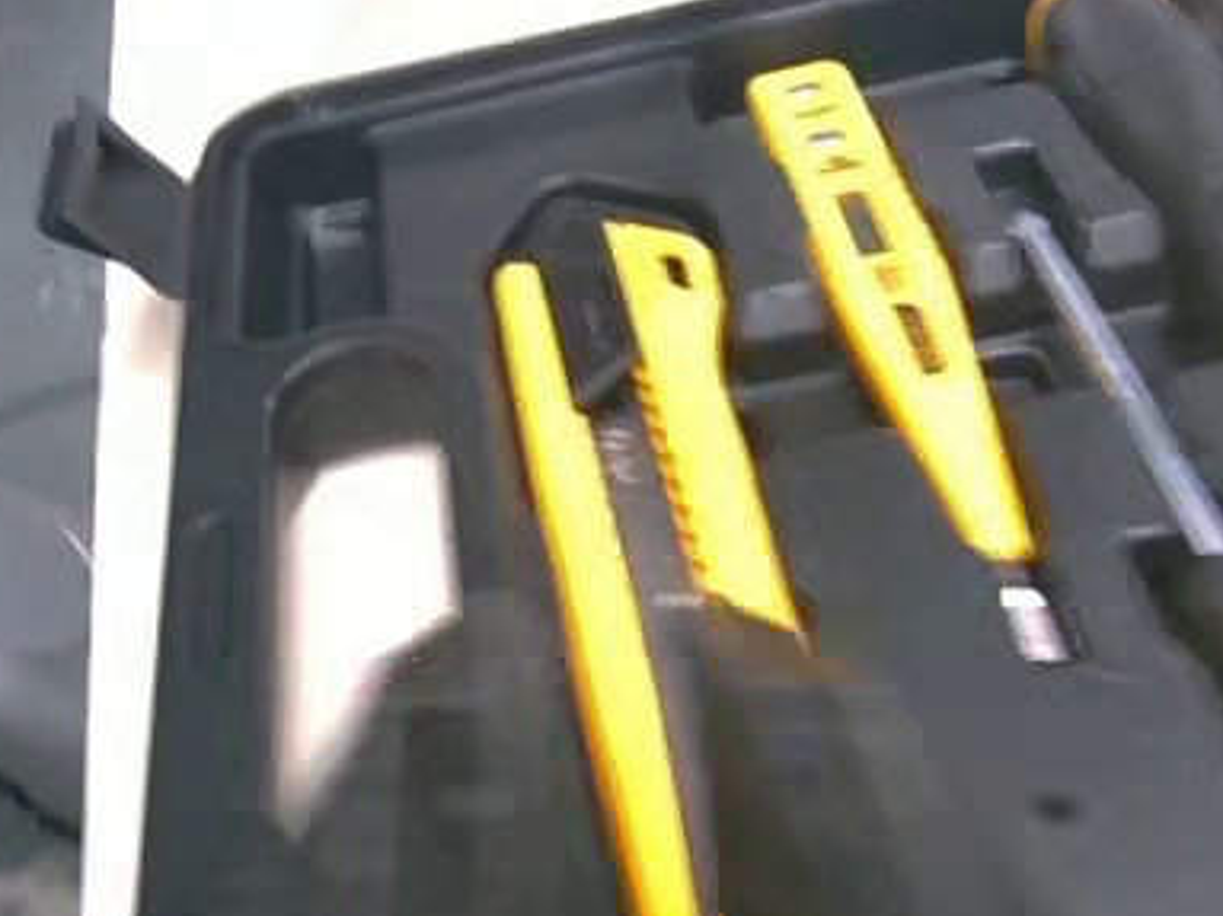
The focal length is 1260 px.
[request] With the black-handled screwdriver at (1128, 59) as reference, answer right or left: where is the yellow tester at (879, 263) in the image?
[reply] left
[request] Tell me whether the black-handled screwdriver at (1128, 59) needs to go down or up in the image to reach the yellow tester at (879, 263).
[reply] down
